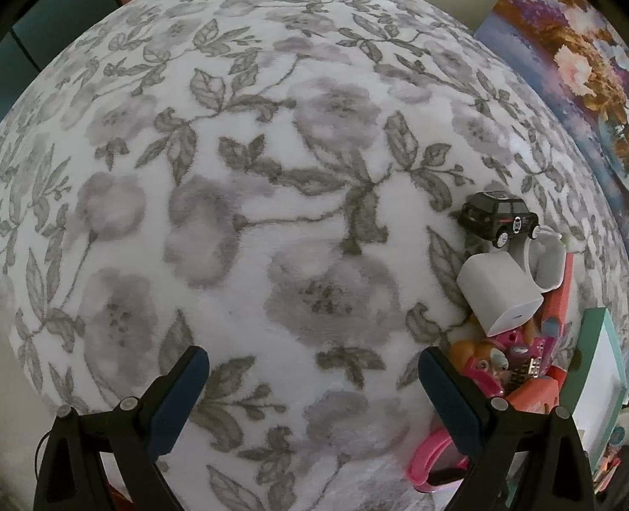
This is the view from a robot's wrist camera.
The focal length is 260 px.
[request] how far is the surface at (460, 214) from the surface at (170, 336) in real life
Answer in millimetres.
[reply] Roughly 186 mm in a straight line.
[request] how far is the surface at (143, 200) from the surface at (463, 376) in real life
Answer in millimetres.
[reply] Roughly 183 mm in a straight line.
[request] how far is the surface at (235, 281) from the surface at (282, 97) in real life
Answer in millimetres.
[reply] Roughly 126 mm in a straight line.
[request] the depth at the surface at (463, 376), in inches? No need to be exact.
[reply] Around 3 in.
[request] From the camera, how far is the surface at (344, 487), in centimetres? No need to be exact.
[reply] Maybe 11 cm.
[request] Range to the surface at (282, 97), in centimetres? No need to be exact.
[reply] Somewhere near 16 cm.
